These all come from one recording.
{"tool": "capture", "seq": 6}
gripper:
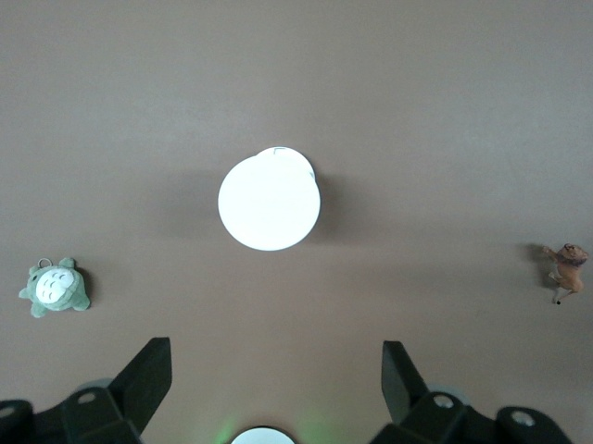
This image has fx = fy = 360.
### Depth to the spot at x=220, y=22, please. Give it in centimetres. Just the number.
58.6

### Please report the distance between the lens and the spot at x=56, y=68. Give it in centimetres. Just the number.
60.1

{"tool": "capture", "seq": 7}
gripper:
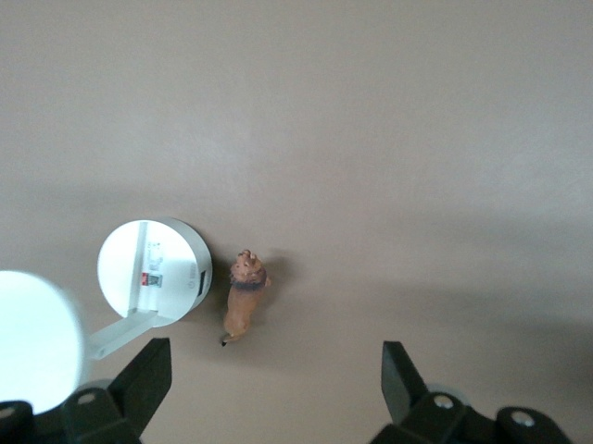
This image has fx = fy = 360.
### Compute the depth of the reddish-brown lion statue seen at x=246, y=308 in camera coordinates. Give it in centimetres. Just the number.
35.4

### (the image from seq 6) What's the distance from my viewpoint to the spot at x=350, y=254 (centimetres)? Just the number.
64.5

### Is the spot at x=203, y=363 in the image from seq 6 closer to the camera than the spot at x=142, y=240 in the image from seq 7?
No.

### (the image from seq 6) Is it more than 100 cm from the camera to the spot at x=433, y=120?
No.

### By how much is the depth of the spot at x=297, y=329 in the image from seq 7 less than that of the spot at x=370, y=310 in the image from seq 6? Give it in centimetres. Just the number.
26.0

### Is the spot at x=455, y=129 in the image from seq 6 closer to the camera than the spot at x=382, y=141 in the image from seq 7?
No.

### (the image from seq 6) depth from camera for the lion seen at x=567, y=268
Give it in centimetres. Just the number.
59.4

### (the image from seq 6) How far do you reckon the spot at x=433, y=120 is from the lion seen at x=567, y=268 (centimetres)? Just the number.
33.4

